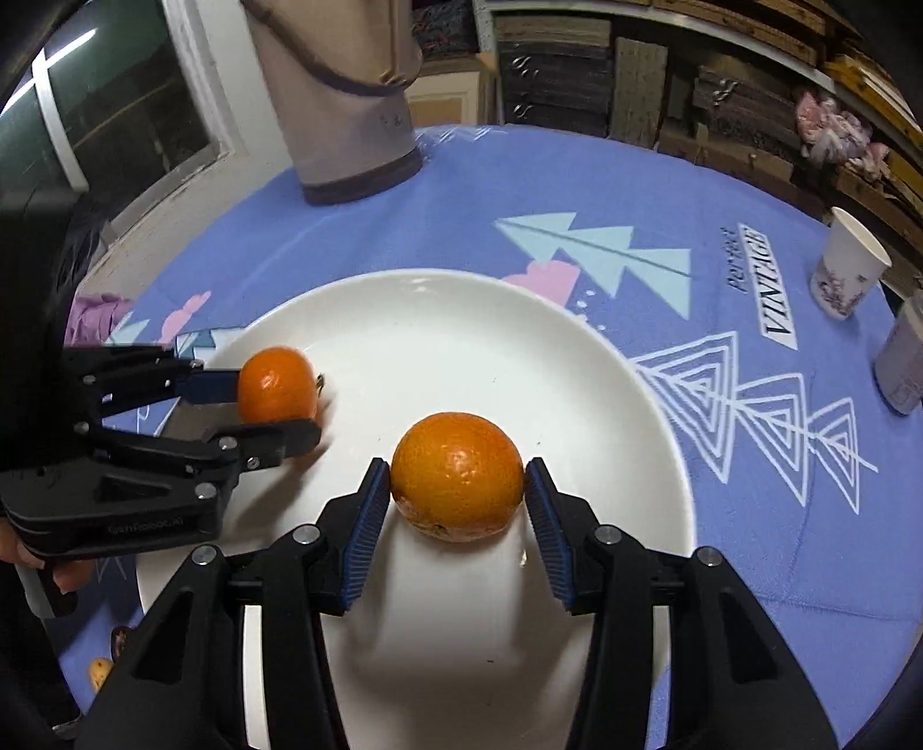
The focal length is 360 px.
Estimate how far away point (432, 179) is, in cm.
34.0
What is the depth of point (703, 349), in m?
0.176
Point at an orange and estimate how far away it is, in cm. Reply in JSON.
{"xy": [456, 467], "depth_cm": 10.1}
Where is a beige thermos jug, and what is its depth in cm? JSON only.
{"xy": [360, 144], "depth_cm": 30.0}
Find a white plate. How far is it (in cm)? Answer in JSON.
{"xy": [456, 647], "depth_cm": 10.8}
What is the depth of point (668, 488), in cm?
10.8
